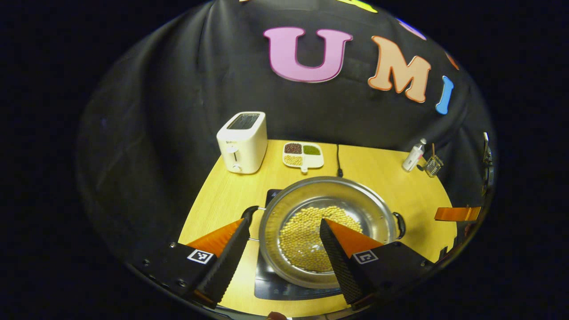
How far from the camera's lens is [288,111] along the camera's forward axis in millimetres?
536

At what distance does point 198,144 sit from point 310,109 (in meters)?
0.552

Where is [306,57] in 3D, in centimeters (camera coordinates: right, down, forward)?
(7.5, -42.2, 36.4)

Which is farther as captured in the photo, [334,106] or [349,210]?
[334,106]

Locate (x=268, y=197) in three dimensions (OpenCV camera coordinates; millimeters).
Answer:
(-46, 104, 373)

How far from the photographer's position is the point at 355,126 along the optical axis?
54.4cm

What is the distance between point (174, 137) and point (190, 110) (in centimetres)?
14.7

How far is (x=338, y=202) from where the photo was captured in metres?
0.316

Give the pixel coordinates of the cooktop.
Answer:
(266, 284)

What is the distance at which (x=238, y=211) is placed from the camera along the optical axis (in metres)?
0.353

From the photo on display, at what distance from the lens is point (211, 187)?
41.1cm

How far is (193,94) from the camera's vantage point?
44.5cm

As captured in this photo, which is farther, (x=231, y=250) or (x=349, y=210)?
(x=349, y=210)

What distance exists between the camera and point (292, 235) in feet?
0.860

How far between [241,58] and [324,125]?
0.466 m

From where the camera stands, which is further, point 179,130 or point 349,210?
point 179,130

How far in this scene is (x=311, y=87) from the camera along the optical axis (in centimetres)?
45.5

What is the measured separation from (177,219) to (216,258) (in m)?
0.629
